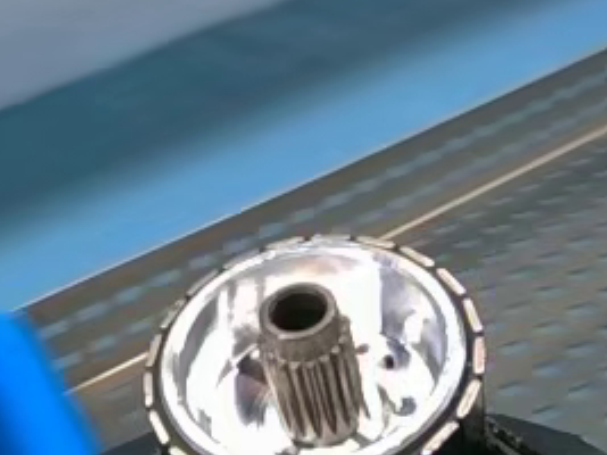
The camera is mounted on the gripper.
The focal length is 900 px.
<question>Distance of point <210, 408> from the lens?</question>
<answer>9.3 cm.</answer>
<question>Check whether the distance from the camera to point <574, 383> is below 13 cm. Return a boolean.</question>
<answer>False</answer>
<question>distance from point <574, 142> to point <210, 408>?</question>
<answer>34.6 cm.</answer>
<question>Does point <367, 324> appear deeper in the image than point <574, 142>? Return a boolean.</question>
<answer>False</answer>
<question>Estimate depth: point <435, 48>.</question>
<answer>53.1 cm.</answer>
